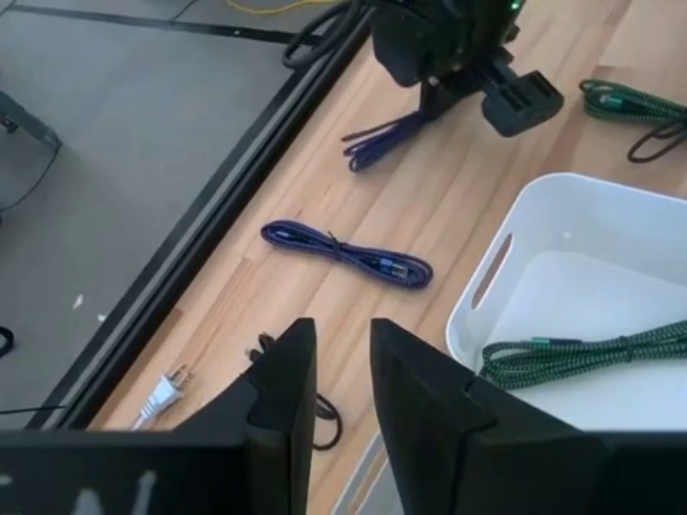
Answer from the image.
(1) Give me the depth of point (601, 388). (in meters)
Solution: 0.298 meters
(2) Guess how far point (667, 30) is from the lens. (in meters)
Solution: 0.420 meters
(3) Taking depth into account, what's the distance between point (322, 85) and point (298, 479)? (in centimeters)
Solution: 50.3 centimeters
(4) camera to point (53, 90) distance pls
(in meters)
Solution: 2.695 meters
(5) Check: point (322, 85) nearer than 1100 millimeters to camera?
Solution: yes
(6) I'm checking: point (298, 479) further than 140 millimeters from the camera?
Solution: no
